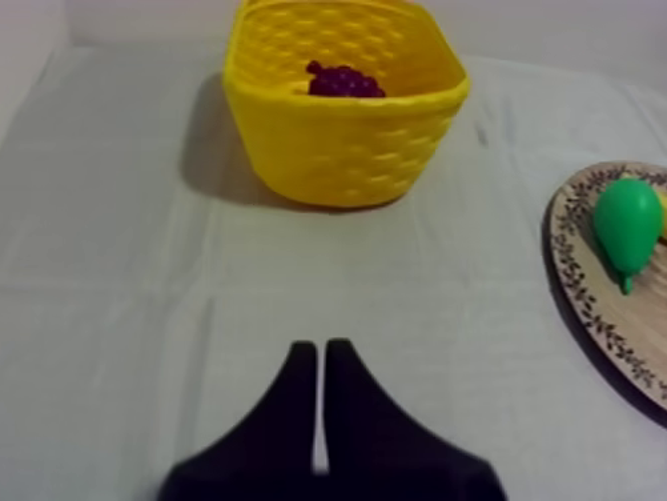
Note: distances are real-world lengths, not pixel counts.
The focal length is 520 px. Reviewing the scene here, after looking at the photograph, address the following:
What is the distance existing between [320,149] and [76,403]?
24.4 centimetres

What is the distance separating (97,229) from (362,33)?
1.114 feet

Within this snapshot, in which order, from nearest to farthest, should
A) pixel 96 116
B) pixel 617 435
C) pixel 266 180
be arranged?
pixel 617 435, pixel 266 180, pixel 96 116

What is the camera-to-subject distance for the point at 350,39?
20.82 inches

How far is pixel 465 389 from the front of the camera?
32.6 centimetres

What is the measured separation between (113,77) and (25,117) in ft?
0.39

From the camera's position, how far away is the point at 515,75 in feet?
2.06

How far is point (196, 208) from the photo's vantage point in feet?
1.38

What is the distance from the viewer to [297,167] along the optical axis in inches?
15.27

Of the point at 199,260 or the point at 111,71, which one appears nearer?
the point at 199,260

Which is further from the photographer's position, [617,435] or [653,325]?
[653,325]

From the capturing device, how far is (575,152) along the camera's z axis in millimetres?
522

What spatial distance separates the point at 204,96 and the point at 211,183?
0.15 metres

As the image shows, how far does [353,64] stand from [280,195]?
0.20 meters

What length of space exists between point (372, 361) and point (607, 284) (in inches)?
8.57

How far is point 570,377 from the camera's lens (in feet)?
1.10

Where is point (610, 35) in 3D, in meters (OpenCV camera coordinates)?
(0.403, -0.309, 0.619)

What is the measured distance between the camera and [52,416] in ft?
0.94

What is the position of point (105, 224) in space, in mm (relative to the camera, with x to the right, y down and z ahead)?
(-190, -22, 403)

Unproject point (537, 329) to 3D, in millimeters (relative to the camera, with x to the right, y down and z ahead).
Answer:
(153, 59, 361)

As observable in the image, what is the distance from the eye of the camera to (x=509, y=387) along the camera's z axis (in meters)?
0.33

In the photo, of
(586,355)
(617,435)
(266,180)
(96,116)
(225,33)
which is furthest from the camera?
(225,33)

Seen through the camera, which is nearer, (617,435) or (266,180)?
(617,435)
